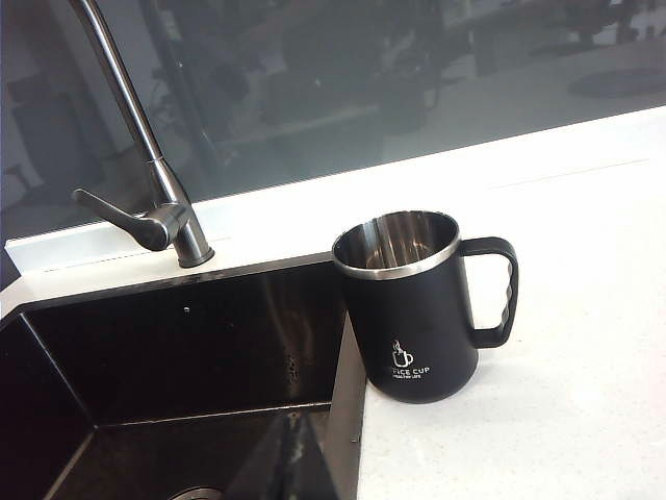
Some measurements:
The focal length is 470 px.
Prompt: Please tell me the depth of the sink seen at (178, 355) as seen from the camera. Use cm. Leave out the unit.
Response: 60.3

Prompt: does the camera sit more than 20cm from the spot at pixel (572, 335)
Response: yes

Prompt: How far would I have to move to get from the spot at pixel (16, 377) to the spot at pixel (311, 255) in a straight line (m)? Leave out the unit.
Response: 0.398

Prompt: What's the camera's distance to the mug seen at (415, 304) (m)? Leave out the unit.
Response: 0.279

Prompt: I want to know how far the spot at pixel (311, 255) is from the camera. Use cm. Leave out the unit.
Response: 54.5

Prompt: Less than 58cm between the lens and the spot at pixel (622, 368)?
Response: yes

